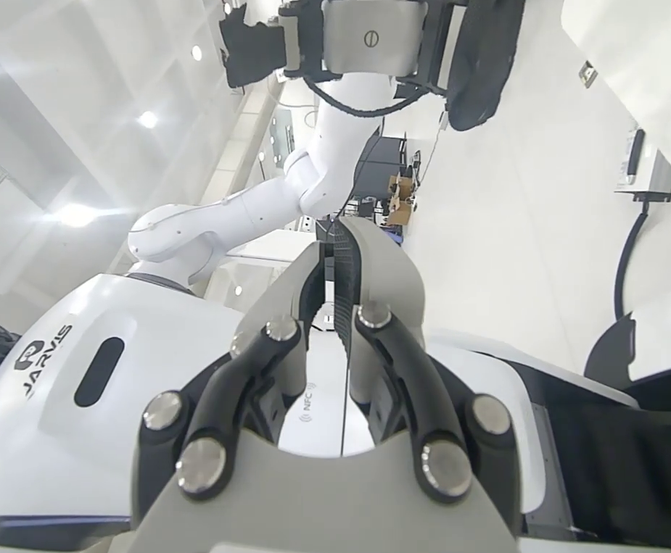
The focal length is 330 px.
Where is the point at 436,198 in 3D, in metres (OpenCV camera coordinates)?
(1.106, -0.888, 3.491)

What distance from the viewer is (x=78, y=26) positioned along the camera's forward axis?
10.940 ft

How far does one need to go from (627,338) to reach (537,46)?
1.835 meters

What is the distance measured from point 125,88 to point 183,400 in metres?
5.511

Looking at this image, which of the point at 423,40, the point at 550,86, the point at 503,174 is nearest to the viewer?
the point at 423,40

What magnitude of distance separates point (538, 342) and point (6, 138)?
491.9cm

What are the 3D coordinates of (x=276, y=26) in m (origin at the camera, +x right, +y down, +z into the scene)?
(-0.032, -0.135, 0.156)

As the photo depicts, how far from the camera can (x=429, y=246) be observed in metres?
3.622

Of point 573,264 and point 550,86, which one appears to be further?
point 550,86

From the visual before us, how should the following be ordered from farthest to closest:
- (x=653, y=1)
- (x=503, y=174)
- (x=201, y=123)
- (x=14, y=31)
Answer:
1. (x=201, y=123)
2. (x=14, y=31)
3. (x=503, y=174)
4. (x=653, y=1)

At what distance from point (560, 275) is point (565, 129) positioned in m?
0.683

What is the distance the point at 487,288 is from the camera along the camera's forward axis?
2161mm

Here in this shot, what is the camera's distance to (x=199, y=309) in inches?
16.68

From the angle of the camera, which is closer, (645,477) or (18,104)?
(645,477)

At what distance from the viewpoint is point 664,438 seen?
1.773 ft

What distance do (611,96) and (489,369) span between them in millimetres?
1453

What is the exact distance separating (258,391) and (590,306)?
5.146ft

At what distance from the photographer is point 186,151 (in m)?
5.213

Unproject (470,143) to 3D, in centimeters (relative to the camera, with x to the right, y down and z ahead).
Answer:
(112.6, -112.5, 258.8)

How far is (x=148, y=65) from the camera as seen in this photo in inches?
164.52

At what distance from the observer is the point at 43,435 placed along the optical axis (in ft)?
1.058

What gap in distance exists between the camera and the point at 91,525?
34.4 cm

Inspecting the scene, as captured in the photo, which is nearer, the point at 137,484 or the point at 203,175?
the point at 137,484
